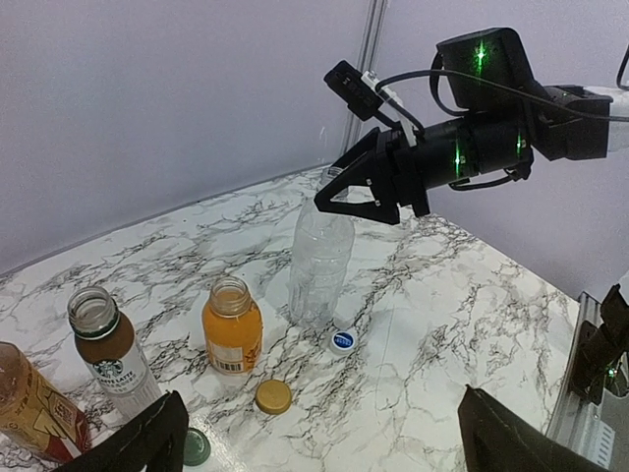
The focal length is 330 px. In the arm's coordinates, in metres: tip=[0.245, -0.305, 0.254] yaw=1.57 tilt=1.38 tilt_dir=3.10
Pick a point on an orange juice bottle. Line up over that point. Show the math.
Orange juice bottle: at (232, 317)
Where the gripper would land: below the picture
Offset right in the picture ≈ -0.061 m
Offset up in the picture ≈ 0.158 m
Picture right, in the arm's axes = (cos(yaw), sin(yaw)) = (cos(1.57), sin(1.57)) = (0.001, 1.000)
Picture up, in the arm's axes = (-sin(yaw), cos(yaw)) = (-1.000, 0.001)
Move = offset right × picture right + offset up × picture up = -0.061 × (0.001, 1.000) + 0.158 × (-1.000, 0.001) = (-0.158, -0.061) m
Target = tip + move = (0.245, -0.305) + (-0.158, -0.061) = (0.087, -0.366) m
Distance to move = √((-0.158)² + (-0.061)²) = 0.169 m
Lined up to begin with (within 0.02 m)? 0.169 ≥ 0.02, so no
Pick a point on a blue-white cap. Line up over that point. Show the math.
Blue-white cap: at (341, 341)
Where the gripper would land: below the picture
Offset right in the picture ≈ 0.063 m
Offset up in the picture ≈ 0.206 m
Picture right, in the arm's axes = (cos(yaw), sin(yaw)) = (cos(1.57), sin(1.57)) = (0.001, 1.000)
Picture up, in the arm's axes = (-sin(yaw), cos(yaw)) = (-1.000, 0.001)
Move = offset right × picture right + offset up × picture up = 0.063 × (0.001, 1.000) + 0.206 × (-1.000, 0.001) = (-0.206, 0.063) m
Target = tip + move = (0.245, -0.305) + (-0.206, 0.063) = (0.039, -0.242) m
Distance to move = √((-0.206)² + 0.063²) = 0.215 m
Lined up to begin with (within 0.02 m)? 0.215 ≥ 0.02, so no
